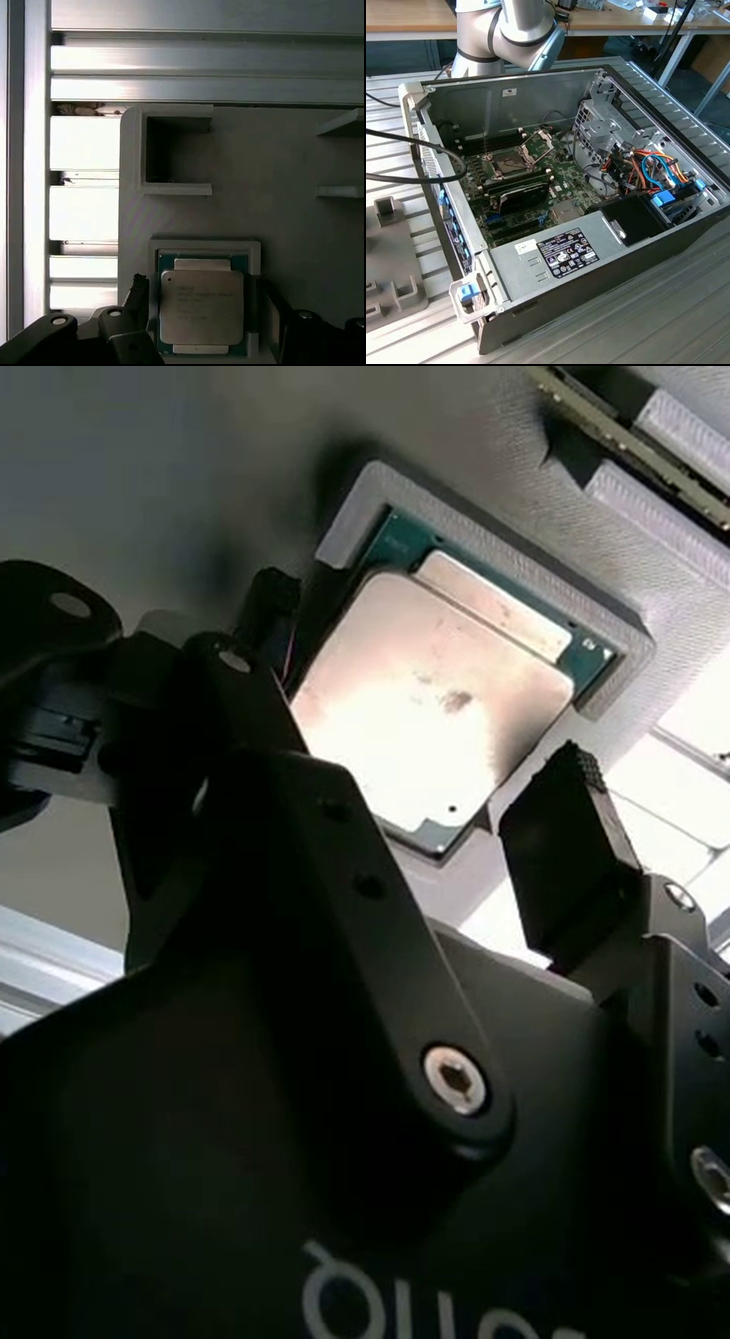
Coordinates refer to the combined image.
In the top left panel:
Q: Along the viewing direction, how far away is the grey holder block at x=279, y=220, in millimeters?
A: 164 mm or so.
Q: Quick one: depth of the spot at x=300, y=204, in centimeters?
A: The camera is 16.3 cm from the spot at x=300, y=204.
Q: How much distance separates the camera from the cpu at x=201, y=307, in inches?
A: Its depth is about 5.9 in.
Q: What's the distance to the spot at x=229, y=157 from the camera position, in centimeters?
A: Its depth is about 16.4 cm.
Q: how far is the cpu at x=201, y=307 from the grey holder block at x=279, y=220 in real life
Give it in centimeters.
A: Close to 6.2 cm.
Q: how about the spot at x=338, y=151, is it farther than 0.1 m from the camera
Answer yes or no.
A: Yes.
